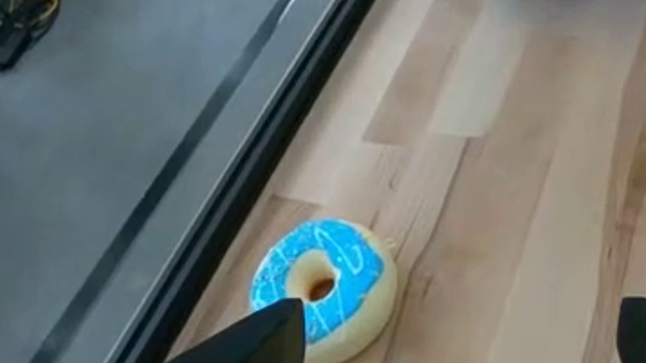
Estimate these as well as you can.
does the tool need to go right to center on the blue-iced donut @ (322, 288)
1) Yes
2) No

2

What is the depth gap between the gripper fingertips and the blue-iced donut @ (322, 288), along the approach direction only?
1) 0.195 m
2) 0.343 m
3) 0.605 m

1

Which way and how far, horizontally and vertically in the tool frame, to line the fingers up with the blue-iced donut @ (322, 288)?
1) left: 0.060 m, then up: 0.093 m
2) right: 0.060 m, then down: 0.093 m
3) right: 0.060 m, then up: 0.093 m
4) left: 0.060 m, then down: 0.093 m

4

